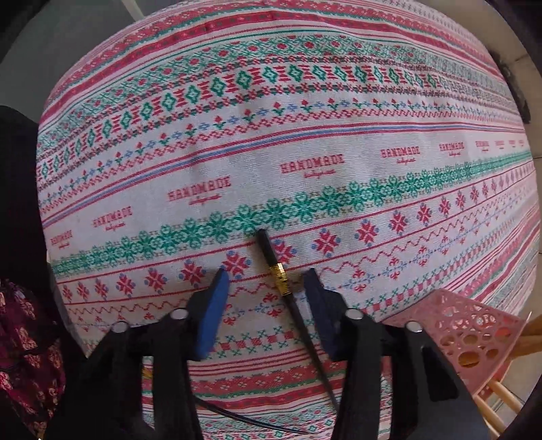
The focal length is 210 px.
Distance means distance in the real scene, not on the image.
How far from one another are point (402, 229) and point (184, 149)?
14.1cm

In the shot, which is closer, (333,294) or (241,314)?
(333,294)

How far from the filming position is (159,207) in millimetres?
106

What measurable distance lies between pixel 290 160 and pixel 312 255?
0.172 ft

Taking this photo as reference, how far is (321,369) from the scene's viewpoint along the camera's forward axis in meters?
0.12

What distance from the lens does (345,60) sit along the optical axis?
106 mm

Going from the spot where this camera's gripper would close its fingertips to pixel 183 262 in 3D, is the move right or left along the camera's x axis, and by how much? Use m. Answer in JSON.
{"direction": "left", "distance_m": 0.048}

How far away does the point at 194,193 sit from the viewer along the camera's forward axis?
0.349ft

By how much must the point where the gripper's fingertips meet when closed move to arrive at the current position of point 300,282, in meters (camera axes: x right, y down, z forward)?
(0.018, -0.004, -0.016)

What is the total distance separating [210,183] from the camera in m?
0.11

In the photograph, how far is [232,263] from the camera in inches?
4.31

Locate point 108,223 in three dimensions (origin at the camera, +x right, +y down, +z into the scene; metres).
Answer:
(-0.101, 0.000, 0.105)

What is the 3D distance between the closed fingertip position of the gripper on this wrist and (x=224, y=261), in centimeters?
3.5

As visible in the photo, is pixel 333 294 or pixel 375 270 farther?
pixel 375 270

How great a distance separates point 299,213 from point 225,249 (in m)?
0.04

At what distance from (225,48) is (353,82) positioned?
0.09m

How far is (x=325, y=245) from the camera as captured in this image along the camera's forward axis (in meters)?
0.11

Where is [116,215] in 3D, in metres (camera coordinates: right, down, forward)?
(-0.094, -0.005, 0.105)

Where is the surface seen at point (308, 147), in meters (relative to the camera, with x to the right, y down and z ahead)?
(0.023, -0.042, 0.108)

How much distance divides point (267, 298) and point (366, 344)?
0.209 feet

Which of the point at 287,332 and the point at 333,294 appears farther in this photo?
the point at 287,332

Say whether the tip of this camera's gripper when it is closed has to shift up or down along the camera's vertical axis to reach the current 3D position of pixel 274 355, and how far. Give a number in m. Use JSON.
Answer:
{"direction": "down", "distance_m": 0.046}

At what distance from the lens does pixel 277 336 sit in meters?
0.11

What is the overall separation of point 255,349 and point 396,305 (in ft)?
0.32

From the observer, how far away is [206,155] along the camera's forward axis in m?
0.11
